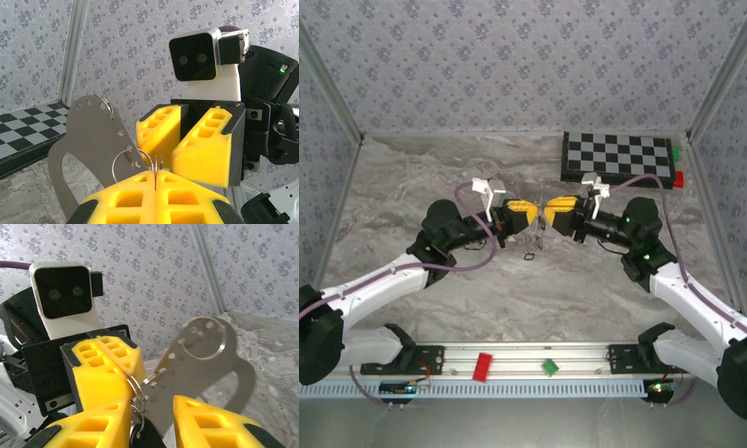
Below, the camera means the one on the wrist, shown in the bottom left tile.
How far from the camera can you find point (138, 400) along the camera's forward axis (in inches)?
4.33

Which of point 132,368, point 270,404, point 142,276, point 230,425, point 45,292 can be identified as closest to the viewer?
point 230,425

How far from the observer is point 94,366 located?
122mm

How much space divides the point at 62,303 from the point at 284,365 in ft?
1.676

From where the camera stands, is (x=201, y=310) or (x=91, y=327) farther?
(x=201, y=310)

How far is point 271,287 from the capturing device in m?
0.611

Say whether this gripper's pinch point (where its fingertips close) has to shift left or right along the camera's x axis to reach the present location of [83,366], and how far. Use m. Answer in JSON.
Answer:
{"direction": "left", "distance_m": 0.044}

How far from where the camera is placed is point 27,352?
0.143 m

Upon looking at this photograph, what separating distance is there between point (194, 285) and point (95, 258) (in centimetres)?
43.9

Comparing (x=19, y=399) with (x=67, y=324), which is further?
(x=19, y=399)

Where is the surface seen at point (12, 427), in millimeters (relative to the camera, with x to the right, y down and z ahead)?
(-293, 195, 386)

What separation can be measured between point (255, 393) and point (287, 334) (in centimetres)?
25.2

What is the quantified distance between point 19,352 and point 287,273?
700 millimetres

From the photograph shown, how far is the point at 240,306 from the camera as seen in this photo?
786 millimetres

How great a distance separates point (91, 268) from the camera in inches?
26.21

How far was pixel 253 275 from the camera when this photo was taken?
651 mm

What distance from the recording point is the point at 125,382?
107mm

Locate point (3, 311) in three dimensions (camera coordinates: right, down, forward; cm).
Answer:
(-16.1, -2.8, 19.9)

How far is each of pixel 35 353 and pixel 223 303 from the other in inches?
34.04

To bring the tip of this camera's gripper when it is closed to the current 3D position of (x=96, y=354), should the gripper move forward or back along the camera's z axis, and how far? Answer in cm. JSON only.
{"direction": "forward", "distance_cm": 4.1}

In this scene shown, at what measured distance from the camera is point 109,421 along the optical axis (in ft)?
0.224

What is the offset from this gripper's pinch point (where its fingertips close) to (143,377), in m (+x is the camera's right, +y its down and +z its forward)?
(-0.006, -0.006, 0.036)

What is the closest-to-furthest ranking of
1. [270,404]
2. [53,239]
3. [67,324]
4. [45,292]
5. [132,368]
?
[132,368]
[45,292]
[67,324]
[270,404]
[53,239]

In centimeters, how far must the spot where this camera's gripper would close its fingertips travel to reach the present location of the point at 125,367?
3.2

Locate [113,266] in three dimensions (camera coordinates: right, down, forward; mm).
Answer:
(-140, -265, 691)

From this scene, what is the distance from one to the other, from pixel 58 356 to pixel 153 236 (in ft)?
2.296

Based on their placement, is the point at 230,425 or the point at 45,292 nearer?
the point at 230,425
